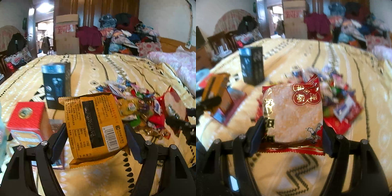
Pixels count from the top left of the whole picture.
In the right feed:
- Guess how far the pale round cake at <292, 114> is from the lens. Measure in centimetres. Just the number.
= 9.8
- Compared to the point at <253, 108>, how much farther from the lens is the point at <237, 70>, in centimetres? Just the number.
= 21.5
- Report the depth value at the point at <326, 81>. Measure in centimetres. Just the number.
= 46.8
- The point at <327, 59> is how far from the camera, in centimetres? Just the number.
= 63.4
